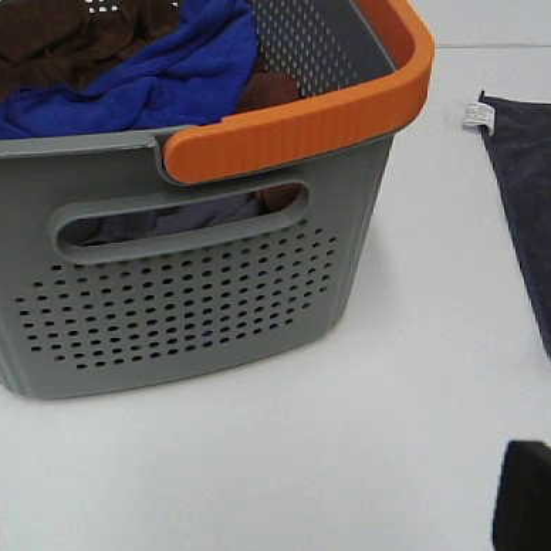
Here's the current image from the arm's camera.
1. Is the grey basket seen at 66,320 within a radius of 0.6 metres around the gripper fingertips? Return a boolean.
True
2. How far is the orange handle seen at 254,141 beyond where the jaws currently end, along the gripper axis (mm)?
193 millimetres.
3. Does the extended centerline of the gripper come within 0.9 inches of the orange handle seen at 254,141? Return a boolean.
False
